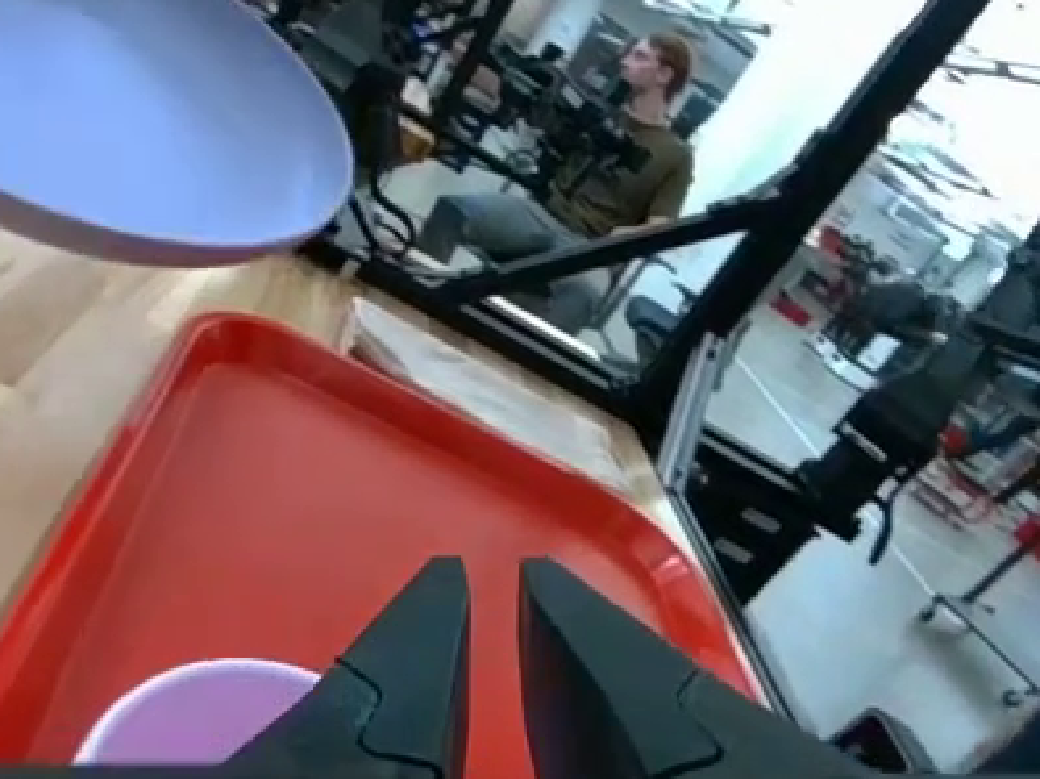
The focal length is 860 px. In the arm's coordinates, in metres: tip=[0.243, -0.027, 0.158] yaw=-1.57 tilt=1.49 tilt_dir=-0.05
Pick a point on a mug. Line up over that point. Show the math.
Mug: pixel (196, 725)
Where the gripper would land: below the image
Gap right in the image ~ -0.020 m
Gap up in the image ~ 0.049 m
Image right, in the arm's axes = (cos(yaw), sin(yaw)) = (cos(-1.57), sin(-1.57)) = (0.001, -1.000)
Image up, in the arm's axes = (-sin(yaw), cos(yaw)) = (1.000, 0.001)
Move = gap right * image right + gap up * image up = -0.020 * (0.001, -1.000) + 0.049 * (1.000, 0.001) = (0.049, 0.020) m
New position = tip + move = (0.243, -0.027) + (0.049, 0.020) = (0.292, -0.007) m
Length of the move = sqrt(0.049**2 + 0.020**2) = 0.053 m
Lined up to begin with (within 0.02 m)? 0.053 >= 0.02, so no
